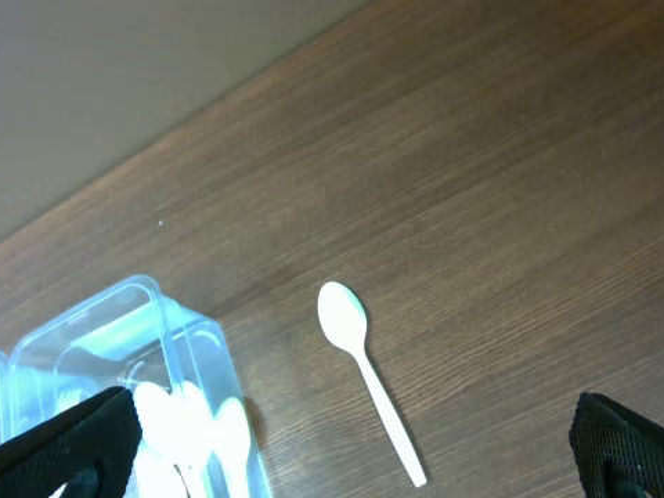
> Checking: how far is pixel (75, 282) from my camera right now?
Its depth is about 48 centimeters.
> Distance of pixel (392, 336) from the lens?
About 35 centimeters from the camera.
> Check whether the distance from the camera to the containers at (202, 363) exceeds 97 centimeters.
No
> Camera-to-pixel (144, 350) range?
It's roughly 41 centimeters from the lens.
